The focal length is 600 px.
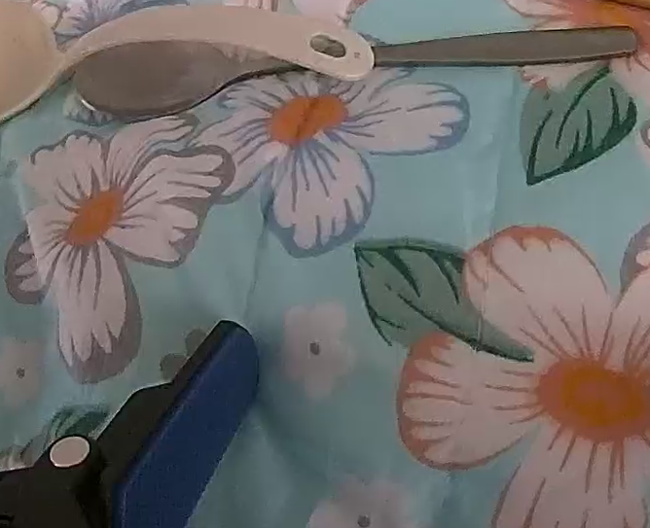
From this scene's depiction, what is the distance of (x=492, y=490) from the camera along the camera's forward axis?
0.094 m

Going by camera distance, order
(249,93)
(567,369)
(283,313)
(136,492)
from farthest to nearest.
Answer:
(249,93) > (283,313) > (567,369) > (136,492)

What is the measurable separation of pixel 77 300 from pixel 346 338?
0.069 m

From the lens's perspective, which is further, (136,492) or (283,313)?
(283,313)

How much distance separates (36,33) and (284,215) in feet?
0.459

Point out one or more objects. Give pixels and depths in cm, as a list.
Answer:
- metal spoon (161, 88): 16.3 cm

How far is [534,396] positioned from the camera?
0.099 metres

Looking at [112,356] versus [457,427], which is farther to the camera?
[112,356]

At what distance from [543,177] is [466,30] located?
5.2 centimetres

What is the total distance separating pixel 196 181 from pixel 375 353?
0.062m

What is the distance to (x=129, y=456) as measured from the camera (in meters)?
0.080

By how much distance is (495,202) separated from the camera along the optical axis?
11.9 centimetres

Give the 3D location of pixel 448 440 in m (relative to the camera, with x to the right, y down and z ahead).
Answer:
(0.020, 0.031, 0.100)

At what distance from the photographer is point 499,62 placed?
0.137 meters

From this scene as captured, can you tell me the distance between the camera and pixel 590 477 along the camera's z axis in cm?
8.9

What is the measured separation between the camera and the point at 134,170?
0.151 meters

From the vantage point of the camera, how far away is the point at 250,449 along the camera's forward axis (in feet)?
0.362

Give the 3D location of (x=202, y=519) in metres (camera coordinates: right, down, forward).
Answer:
(-0.026, 0.049, 0.106)
